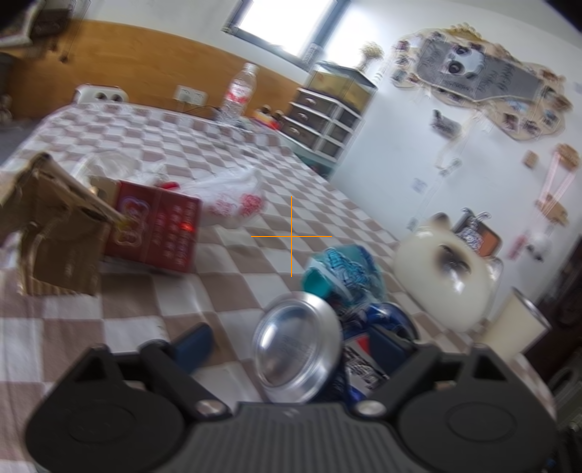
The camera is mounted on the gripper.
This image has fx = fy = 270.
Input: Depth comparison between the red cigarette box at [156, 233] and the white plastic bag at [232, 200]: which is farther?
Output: Farther: the white plastic bag
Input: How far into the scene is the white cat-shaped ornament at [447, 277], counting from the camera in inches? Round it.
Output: 12 inches from the camera.
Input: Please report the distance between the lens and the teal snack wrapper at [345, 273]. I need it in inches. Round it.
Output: The camera is 8 inches from the teal snack wrapper at [345, 273].
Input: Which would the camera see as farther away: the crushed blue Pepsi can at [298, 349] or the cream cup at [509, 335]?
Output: The cream cup lies farther out.
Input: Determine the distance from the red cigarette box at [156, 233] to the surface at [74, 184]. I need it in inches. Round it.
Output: Roughly 4 inches in a straight line.
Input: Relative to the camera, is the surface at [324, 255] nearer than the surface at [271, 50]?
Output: Yes
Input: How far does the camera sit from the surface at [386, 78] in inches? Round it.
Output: Maybe 43 inches.
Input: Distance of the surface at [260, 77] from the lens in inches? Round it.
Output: The surface at [260, 77] sits about 52 inches away.
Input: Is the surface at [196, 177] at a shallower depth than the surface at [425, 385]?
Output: No
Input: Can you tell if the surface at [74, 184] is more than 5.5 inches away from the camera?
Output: No
